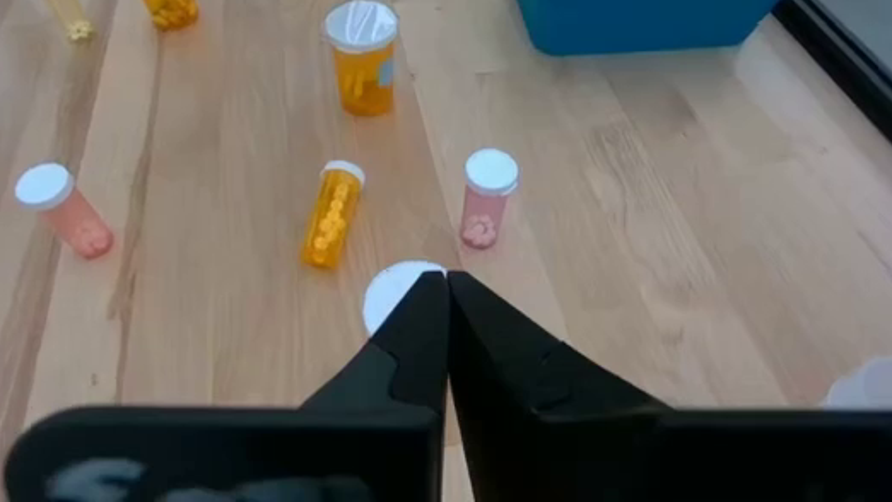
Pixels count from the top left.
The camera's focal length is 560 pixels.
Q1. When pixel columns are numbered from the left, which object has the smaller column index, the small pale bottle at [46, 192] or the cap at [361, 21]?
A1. the small pale bottle

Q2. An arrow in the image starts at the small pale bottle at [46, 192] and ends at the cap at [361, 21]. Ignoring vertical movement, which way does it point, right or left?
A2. right

